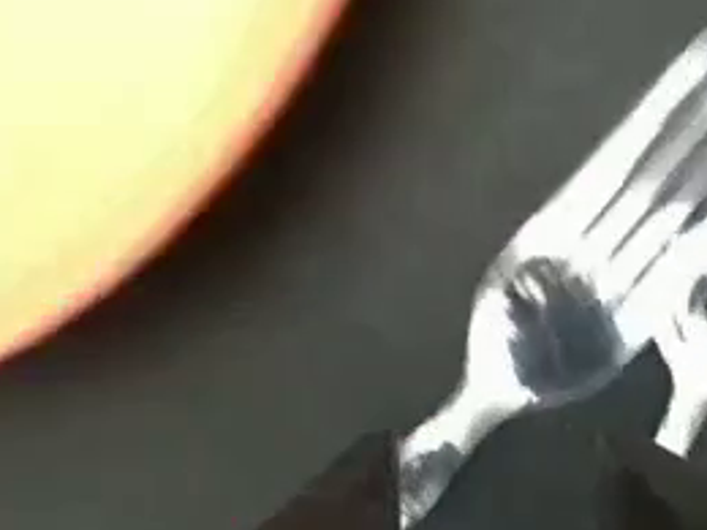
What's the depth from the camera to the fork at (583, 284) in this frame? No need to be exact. Roughly 0.16 m.
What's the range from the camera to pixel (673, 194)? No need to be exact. 0.15 m, roughly.
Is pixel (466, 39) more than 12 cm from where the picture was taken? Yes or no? Yes.
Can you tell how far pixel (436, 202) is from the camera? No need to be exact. I'd say 0.16 m.
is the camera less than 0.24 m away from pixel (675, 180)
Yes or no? Yes.
